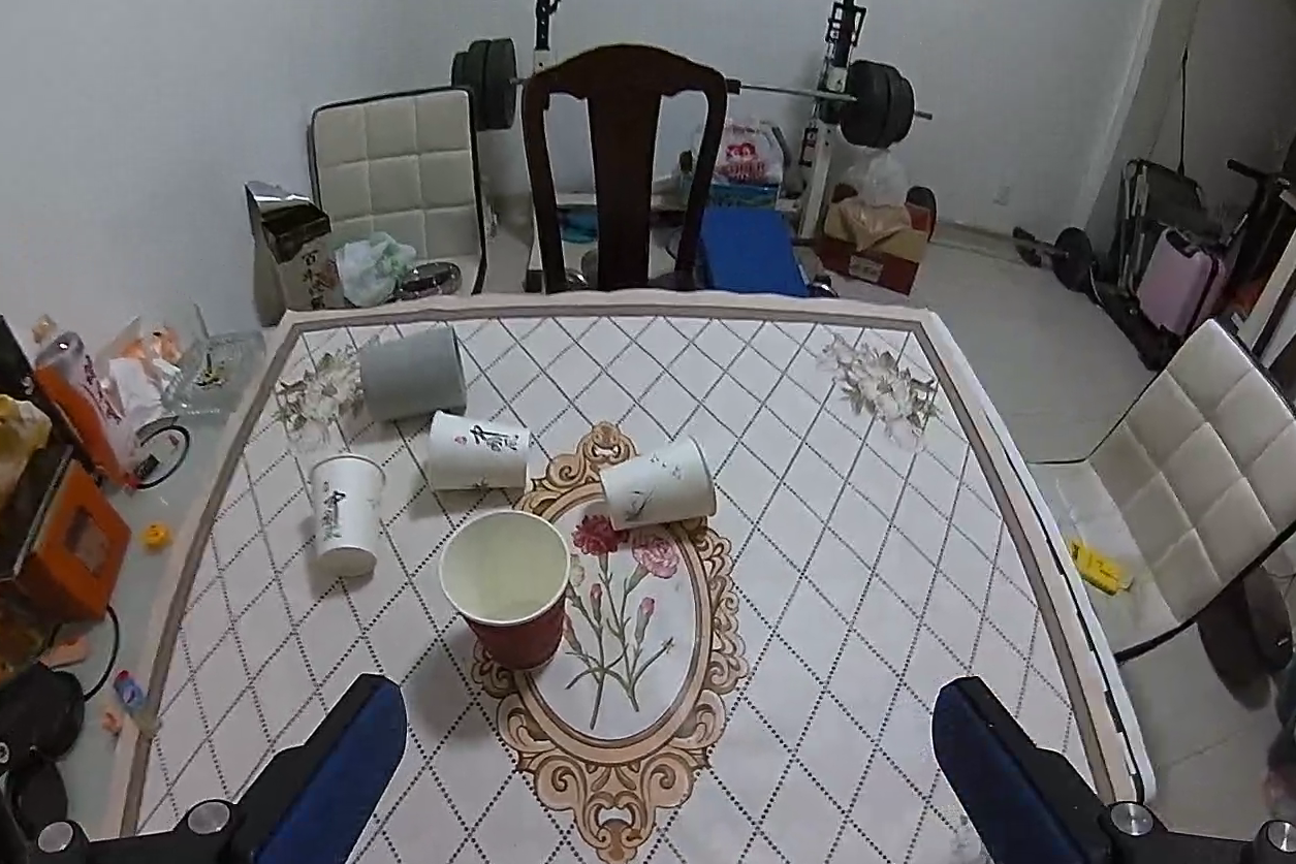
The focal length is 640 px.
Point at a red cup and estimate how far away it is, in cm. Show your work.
Location: (503, 564)
Endpoints: (441, 580), (564, 596)
Size in the image = sqrt((564 - 441)^2 + (596 - 580)^2) = 124 px
Physical size: about 8.6 cm
Distance = focal length * physical size / size in the image = 640 * 8.6 / 124 = 44.4 cm
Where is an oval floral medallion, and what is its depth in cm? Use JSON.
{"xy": [618, 727], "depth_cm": 46.5}
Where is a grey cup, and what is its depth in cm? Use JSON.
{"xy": [411, 377], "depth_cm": 59.9}
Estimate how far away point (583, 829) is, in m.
0.41
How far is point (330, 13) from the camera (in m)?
1.10
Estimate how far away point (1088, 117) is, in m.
2.10
